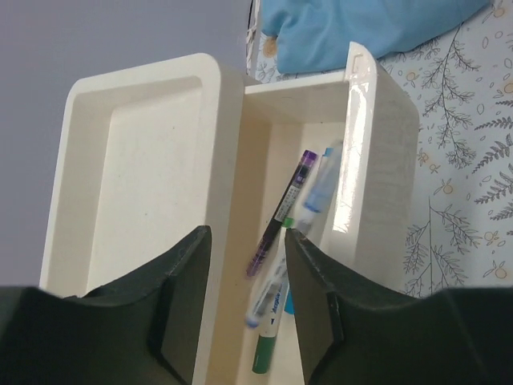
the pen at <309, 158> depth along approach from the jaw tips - 89 millimetres.
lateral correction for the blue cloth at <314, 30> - Right.
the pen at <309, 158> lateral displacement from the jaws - Right 44 millimetres.
